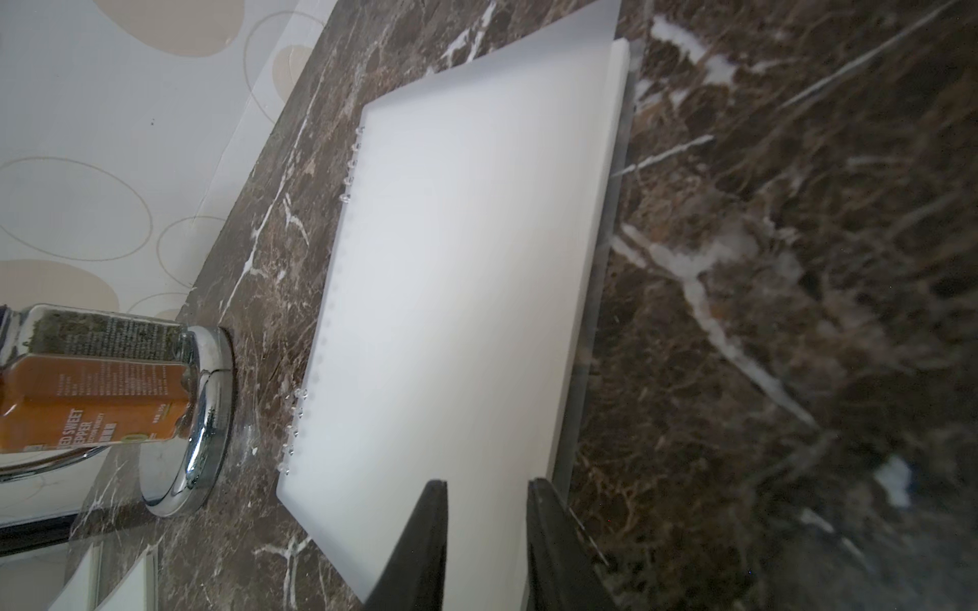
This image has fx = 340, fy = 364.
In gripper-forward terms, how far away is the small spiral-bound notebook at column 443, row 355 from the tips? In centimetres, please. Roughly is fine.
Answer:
about 6 cm
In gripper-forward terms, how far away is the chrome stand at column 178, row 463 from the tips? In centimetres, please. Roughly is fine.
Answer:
about 12 cm
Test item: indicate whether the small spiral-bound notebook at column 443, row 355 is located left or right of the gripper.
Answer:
left
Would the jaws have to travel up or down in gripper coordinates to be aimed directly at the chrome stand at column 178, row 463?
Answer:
down
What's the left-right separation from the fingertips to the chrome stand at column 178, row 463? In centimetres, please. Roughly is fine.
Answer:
left: 23 cm
